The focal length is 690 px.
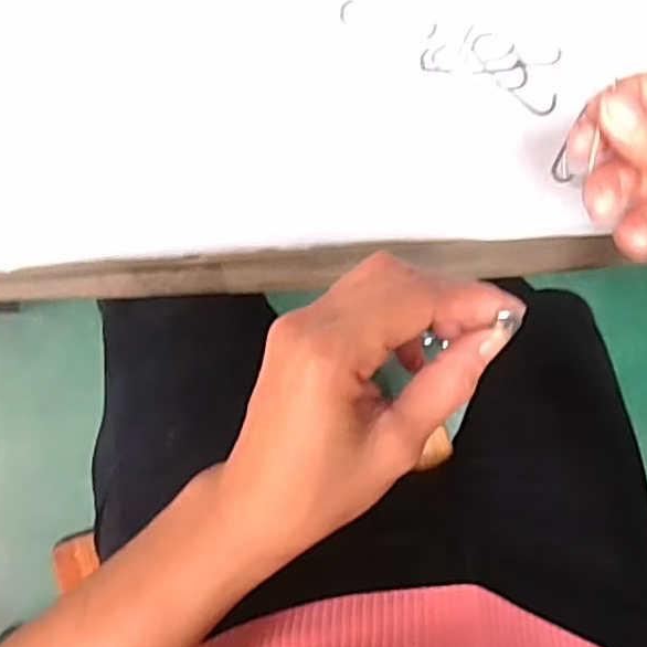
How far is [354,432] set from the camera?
0.232m

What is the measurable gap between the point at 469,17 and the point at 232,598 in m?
0.284

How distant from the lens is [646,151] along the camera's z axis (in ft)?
0.751

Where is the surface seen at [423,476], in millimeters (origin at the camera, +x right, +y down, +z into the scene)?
(74, 112, 500)

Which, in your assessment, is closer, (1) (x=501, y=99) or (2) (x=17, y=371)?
(1) (x=501, y=99)

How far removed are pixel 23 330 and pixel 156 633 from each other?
3.011 feet

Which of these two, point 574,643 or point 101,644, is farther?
point 574,643

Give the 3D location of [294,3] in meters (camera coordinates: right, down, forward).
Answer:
(-0.014, -0.158, 0.335)

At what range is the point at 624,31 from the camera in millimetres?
334

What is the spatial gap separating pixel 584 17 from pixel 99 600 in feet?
1.117

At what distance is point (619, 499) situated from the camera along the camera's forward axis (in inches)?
17.58

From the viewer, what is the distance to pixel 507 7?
33.3cm

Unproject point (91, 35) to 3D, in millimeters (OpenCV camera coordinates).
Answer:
(-112, -140, 338)

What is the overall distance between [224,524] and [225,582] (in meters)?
0.020

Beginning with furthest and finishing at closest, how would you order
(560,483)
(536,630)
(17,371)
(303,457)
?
(17,371) → (560,483) → (536,630) → (303,457)

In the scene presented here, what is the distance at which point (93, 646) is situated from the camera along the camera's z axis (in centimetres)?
25.1

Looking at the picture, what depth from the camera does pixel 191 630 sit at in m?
0.251

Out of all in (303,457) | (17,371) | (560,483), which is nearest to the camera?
(303,457)

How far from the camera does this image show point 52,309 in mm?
1104

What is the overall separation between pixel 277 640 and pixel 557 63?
0.312m

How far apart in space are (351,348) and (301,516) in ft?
0.203

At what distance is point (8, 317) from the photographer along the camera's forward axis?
41.66 inches

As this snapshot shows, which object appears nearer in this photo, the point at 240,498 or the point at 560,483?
the point at 240,498
